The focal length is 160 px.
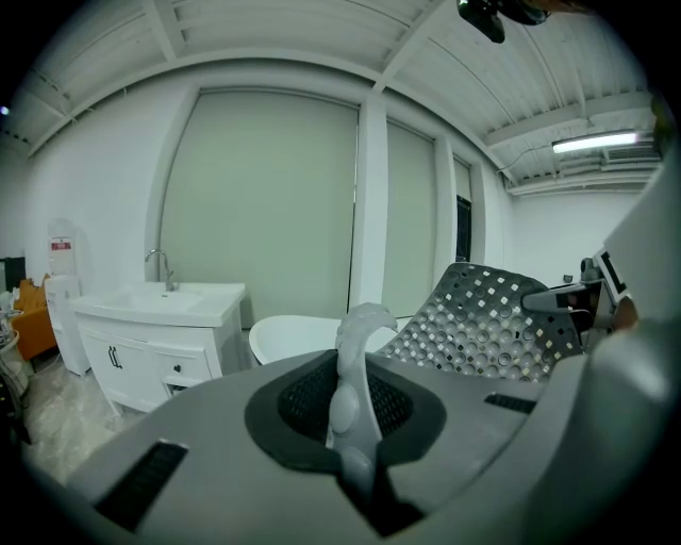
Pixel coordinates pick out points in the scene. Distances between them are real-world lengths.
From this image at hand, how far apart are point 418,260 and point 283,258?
1.279 meters

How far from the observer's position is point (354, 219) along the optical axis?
1.295 metres

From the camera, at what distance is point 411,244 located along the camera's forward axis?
58.57 inches

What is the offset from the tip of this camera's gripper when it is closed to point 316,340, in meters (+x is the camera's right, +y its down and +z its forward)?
(-0.158, 0.372, 0.856)

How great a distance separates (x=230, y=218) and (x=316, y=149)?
0.859m

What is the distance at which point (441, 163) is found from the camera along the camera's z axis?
147.0 centimetres

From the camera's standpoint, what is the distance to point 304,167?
1.102 m

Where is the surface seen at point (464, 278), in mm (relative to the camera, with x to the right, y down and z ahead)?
(164, 7, 182)

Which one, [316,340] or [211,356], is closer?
[211,356]

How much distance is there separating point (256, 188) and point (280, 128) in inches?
22.18

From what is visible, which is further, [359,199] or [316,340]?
[359,199]

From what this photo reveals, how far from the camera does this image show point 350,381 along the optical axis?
9.2 centimetres

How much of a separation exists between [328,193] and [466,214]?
78.59 inches

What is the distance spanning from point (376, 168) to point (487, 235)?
73.18 inches

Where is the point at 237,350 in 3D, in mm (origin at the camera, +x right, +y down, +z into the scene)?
(-624, 476, 829)

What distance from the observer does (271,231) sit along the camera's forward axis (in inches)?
42.71

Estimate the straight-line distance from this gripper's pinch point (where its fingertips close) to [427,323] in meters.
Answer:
0.129

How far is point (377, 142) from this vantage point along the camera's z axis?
44.87 inches

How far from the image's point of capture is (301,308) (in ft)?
4.046

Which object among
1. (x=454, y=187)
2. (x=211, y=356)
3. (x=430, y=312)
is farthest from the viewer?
(x=454, y=187)

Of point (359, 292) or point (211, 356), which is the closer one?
point (211, 356)

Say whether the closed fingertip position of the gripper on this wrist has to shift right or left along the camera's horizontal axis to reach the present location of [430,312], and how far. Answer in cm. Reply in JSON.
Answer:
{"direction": "right", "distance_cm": 10.8}

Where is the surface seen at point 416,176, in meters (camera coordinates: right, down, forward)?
(0.796, -1.012, 1.442)

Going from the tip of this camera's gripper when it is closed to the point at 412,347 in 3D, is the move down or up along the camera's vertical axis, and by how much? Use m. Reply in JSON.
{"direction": "down", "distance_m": 0.043}

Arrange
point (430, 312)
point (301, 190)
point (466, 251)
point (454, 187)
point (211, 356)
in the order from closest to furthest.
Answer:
1. point (430, 312)
2. point (211, 356)
3. point (301, 190)
4. point (454, 187)
5. point (466, 251)

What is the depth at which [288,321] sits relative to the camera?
96.5 centimetres

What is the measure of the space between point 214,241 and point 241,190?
0.407m
